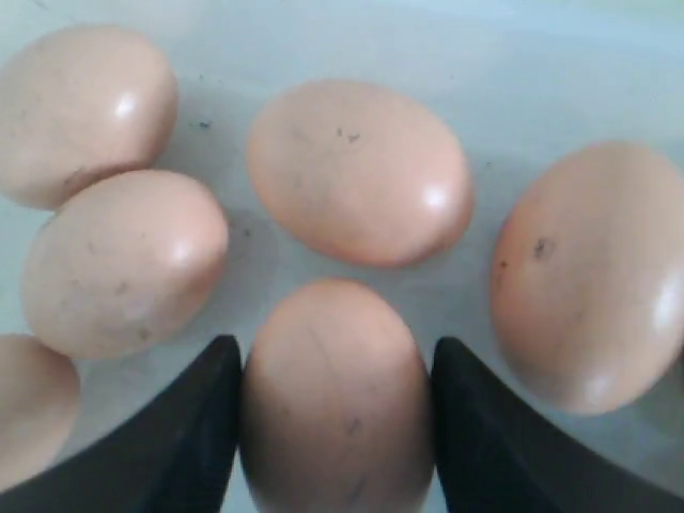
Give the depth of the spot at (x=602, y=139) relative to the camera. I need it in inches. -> 5.5 inches, roughly.
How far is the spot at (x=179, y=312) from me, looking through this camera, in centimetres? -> Around 12.3 centimetres.
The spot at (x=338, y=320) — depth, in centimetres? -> Roughly 9.8 centimetres.
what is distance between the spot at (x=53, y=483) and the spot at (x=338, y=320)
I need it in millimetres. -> Estimated: 50 millimetres.
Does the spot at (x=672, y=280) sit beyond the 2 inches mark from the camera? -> yes
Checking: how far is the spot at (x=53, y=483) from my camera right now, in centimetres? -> Depth: 6.4 centimetres.
